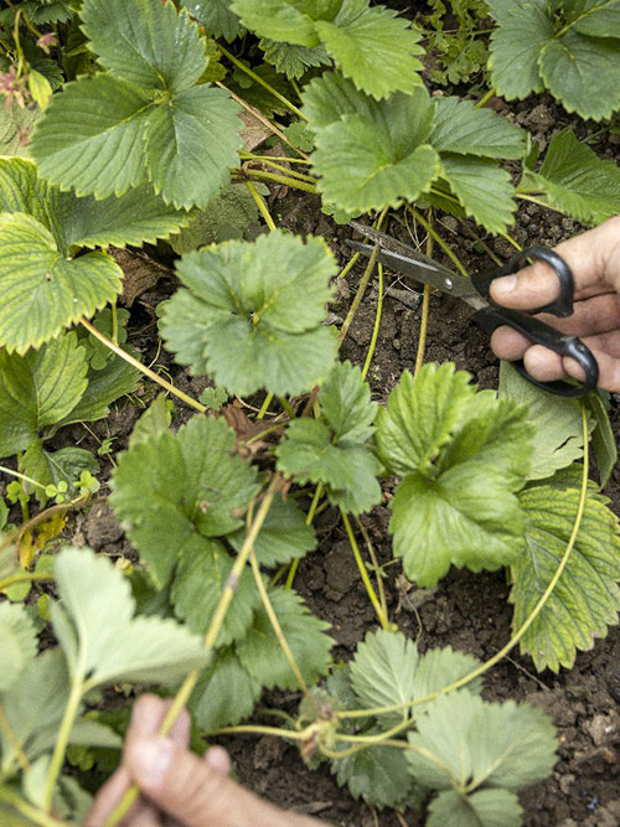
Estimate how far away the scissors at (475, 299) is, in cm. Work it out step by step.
Opposite edges: (352, 223), (596, 390)
Real span across the view ≈ 15.5 cm
Apparent span = √((596 − 352)² + (390 − 223)²) = 296 px
Focal length ≈ 1690 px
Distance = focal length × real span ÷ apparent span = 1690 × 15.5 ÷ 296 = 88.5 cm
